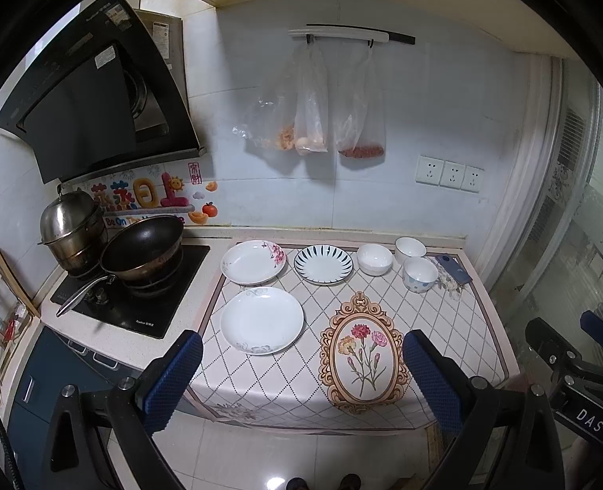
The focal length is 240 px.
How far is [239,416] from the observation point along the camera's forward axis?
0.52 meters

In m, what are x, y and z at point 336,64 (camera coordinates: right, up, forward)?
(0.088, 0.471, 0.498)

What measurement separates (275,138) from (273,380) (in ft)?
1.93

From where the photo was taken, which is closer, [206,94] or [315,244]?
[206,94]

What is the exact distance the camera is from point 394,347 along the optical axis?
1.683 feet

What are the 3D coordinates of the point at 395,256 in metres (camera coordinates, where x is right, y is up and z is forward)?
(0.318, -0.037, 0.781)

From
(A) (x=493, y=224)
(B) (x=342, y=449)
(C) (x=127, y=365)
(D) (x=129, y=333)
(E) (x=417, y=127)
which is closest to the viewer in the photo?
(C) (x=127, y=365)

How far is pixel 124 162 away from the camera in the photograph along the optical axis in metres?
0.62

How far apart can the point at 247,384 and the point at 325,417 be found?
0.21 metres

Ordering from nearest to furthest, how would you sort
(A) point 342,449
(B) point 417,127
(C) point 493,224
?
1. (B) point 417,127
2. (C) point 493,224
3. (A) point 342,449

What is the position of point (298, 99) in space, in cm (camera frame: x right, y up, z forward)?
(-0.7, 36.0, 52.1)

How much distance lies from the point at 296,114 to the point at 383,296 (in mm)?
540

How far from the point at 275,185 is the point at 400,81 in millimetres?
498

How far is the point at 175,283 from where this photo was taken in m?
0.68

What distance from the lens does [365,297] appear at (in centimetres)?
64.4

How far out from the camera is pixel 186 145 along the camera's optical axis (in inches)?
23.54

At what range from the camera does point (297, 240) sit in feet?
2.80

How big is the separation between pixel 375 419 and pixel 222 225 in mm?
808

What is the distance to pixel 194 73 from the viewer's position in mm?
526

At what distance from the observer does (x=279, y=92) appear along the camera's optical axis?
19.93 inches

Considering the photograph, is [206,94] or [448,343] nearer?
[448,343]

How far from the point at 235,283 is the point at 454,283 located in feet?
2.30

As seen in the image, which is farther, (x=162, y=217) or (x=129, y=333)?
(x=162, y=217)
